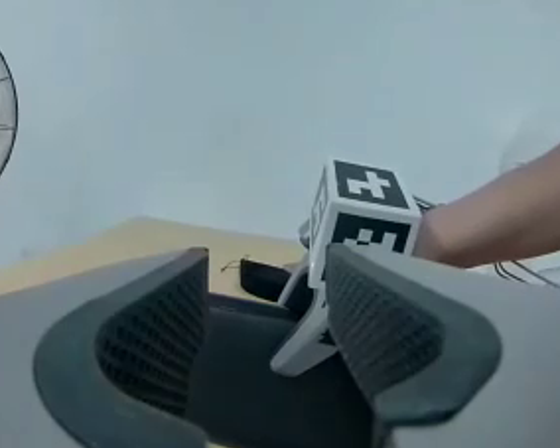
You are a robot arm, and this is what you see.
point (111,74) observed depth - 122.8 centimetres
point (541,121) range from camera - 107.1 centimetres
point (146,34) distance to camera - 117.8 centimetres
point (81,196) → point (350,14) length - 163.2 centimetres
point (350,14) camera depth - 114.3 centimetres
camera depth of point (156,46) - 119.3 centimetres
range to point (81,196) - 138.0 centimetres
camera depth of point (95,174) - 135.1 centimetres
